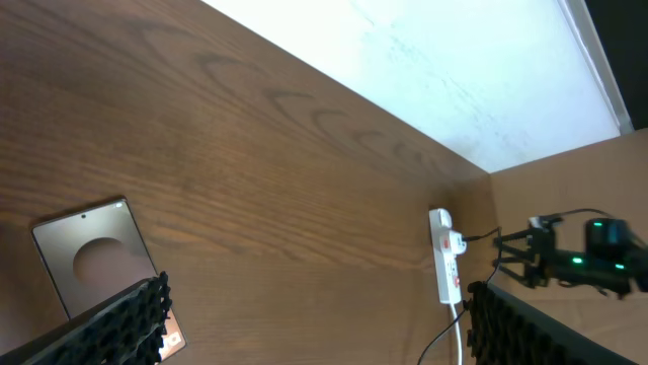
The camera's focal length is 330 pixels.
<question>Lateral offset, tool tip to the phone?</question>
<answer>21.3 cm left</answer>
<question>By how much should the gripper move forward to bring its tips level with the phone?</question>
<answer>About 16.8 cm</answer>
